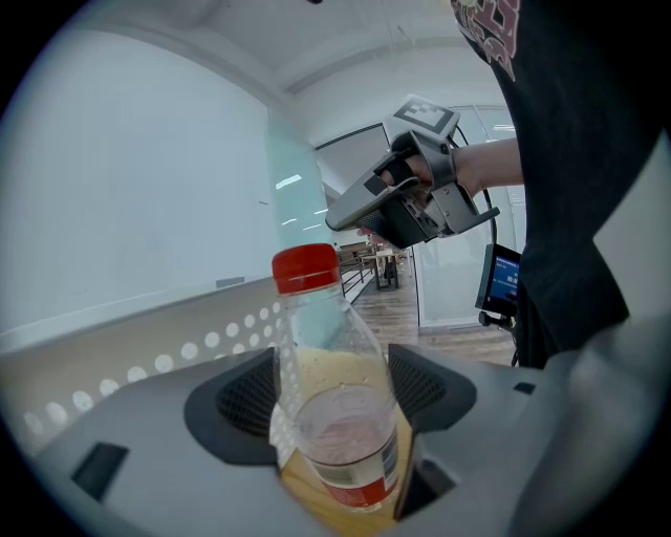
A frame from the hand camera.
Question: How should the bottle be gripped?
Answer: Gently around its sides, keeping it upright.

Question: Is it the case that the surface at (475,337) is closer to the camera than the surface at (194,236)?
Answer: No.

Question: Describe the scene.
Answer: A gripper's jaws are around a clear plastic bottle in a bright indoor room. A person in a dark shirt stands on the right with a grey handheld device on their hand. A large whiteboard is on the left, and a wooden floor stretches into the background.

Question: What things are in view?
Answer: A clear plastic bottle, gripper jaws, a person holding a handheld device, a small screen, a whiteboard and a glass partition are in view.

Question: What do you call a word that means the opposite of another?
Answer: An antonym.

